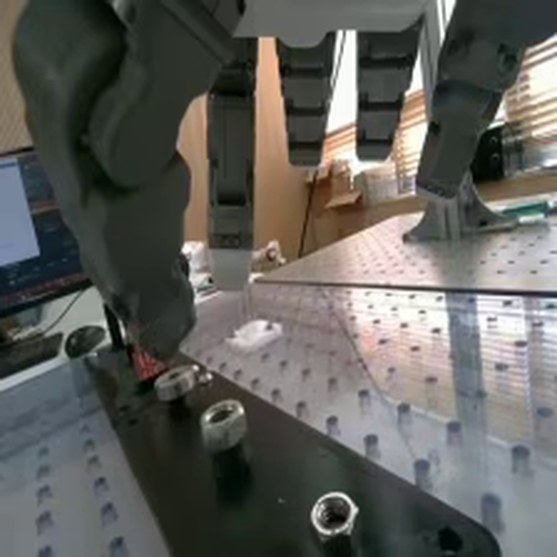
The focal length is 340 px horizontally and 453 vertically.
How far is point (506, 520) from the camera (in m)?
0.10
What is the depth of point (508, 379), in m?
0.16
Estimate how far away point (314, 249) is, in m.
3.53
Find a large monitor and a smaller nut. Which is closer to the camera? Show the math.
Large monitor: pixel (38, 257), depth ≈ 90.1 cm
Smaller nut: pixel (225, 423), depth ≈ 14.0 cm
Depths: 14.0 < 90.1
Closer: smaller nut
